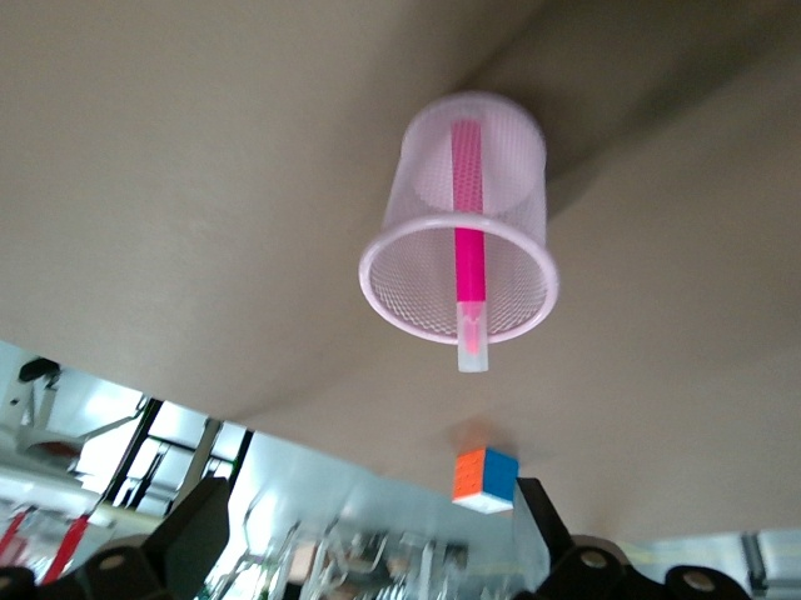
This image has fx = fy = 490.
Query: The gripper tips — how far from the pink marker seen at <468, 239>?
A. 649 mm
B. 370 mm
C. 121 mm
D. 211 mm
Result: C
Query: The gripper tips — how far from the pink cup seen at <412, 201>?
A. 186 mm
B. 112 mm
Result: B
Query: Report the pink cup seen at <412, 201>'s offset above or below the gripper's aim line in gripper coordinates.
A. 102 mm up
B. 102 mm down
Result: A
